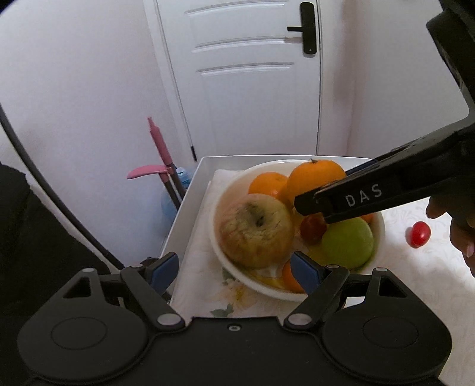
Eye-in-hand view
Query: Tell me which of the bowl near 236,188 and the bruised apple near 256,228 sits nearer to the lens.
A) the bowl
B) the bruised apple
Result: B)
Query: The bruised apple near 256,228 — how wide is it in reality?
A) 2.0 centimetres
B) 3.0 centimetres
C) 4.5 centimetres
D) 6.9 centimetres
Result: D)
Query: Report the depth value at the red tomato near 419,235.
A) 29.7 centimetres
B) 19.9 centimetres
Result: B)
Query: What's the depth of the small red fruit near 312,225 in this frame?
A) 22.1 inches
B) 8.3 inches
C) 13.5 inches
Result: B)
